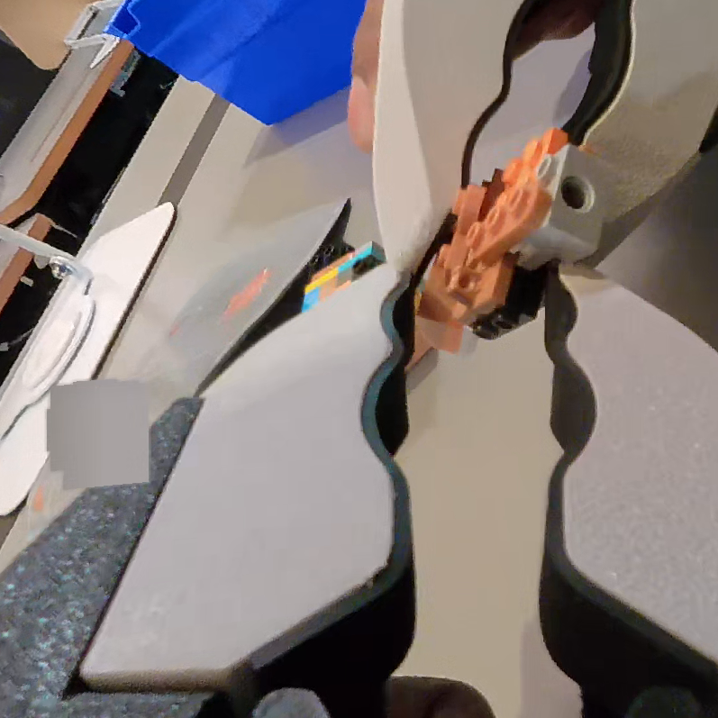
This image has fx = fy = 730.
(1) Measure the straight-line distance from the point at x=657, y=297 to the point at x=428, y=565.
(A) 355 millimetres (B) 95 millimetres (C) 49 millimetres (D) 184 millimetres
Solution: B
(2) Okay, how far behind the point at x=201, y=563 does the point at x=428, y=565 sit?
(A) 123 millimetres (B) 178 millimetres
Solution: A
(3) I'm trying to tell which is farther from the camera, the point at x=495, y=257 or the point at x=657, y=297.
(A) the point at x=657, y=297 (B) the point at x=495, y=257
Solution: A
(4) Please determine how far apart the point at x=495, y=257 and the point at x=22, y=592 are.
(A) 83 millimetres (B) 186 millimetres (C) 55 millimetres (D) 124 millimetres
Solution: A
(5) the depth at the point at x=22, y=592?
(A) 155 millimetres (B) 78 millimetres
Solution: B
